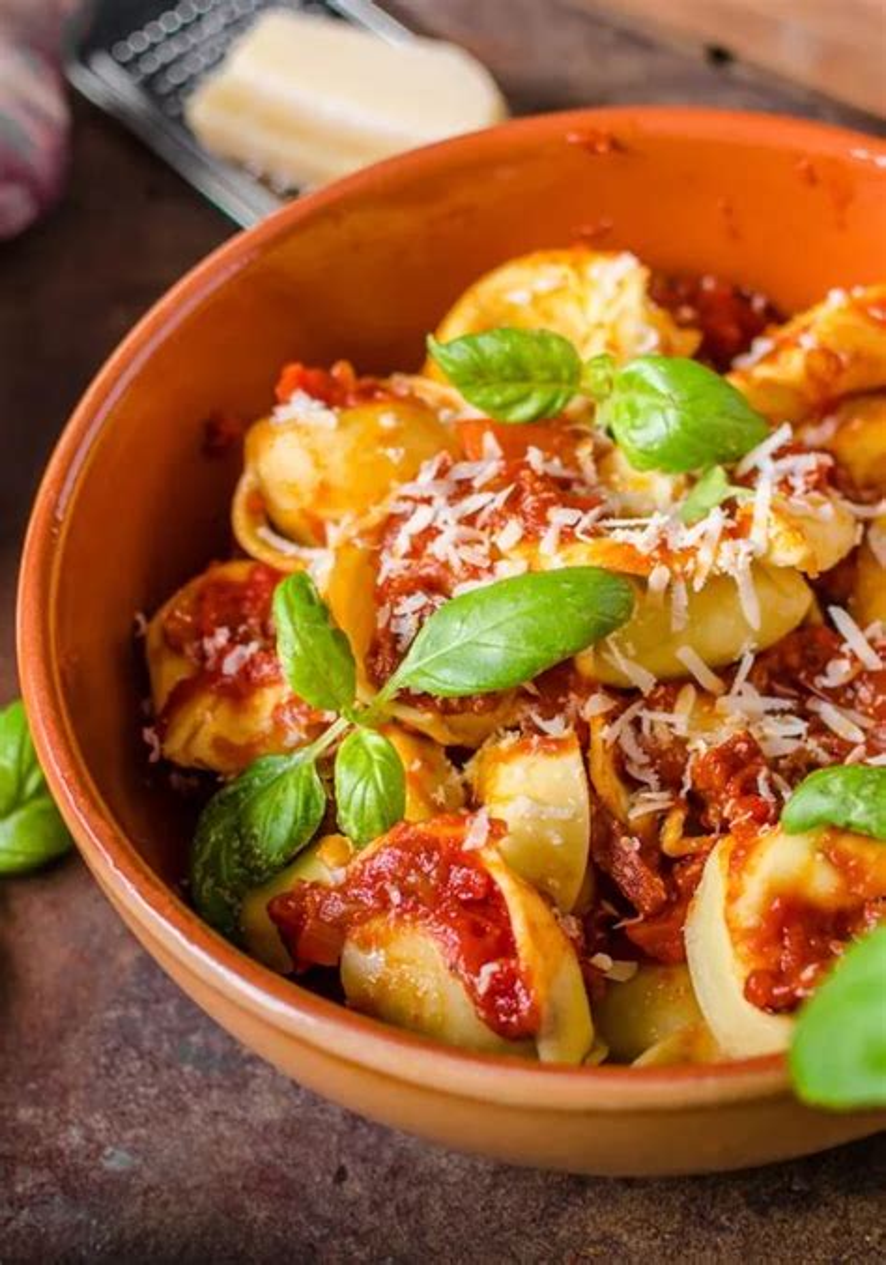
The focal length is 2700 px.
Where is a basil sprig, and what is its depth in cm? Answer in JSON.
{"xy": [367, 757], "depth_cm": 39.6}
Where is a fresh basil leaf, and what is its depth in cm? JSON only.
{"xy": [513, 630], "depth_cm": 39.3}
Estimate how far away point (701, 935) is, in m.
0.395
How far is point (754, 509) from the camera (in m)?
0.411
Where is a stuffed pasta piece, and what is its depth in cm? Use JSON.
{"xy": [445, 940], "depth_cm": 38.9}
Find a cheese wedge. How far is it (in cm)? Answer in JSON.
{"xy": [335, 99], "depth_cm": 57.9}
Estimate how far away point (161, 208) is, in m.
0.585
